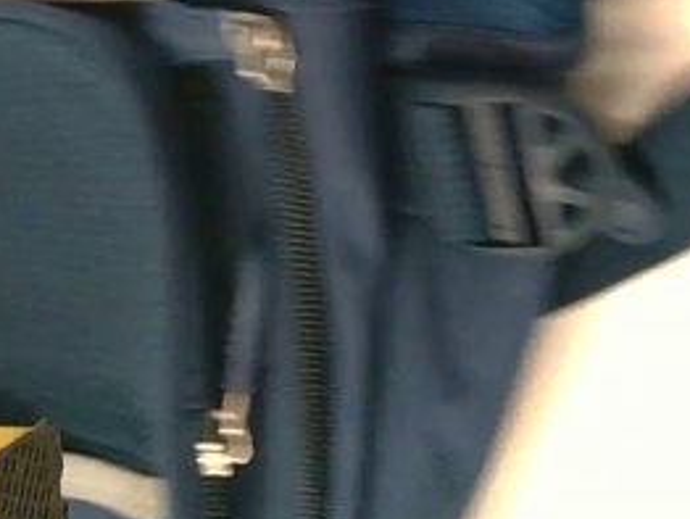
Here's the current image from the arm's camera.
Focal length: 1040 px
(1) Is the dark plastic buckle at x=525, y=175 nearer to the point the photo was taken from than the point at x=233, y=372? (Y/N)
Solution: Y.
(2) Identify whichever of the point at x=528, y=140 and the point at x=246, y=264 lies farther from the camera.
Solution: The point at x=246, y=264.
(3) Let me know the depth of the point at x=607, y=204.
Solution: Approximately 6.6 inches.
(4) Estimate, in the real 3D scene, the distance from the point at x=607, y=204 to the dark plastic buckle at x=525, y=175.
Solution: Approximately 0.6 inches.
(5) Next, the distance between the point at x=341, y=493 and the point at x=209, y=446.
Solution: Approximately 1.1 inches.
